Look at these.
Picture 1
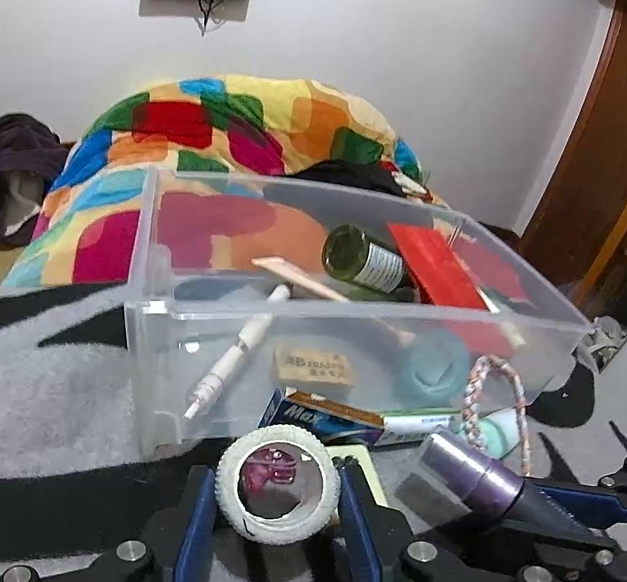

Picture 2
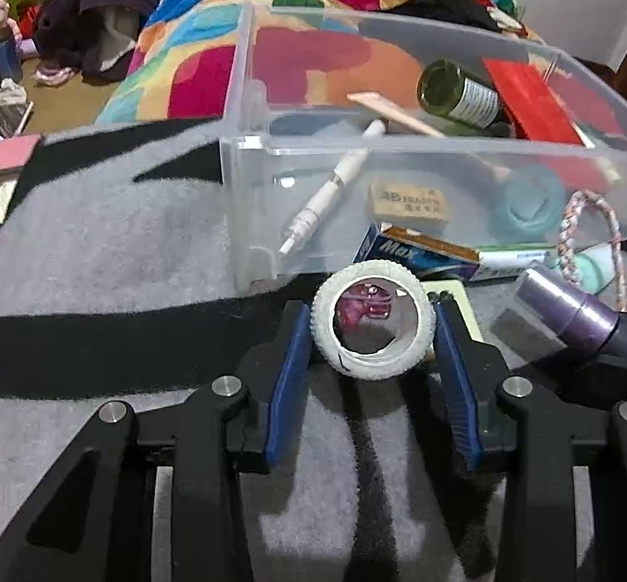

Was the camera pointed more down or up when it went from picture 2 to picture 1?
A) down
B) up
B
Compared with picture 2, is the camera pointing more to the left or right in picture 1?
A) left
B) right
B
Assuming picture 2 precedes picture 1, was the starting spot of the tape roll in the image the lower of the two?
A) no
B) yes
A
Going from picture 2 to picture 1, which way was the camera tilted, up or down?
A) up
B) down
A
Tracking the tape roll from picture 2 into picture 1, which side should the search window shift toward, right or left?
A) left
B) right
A
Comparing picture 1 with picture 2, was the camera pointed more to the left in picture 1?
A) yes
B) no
B
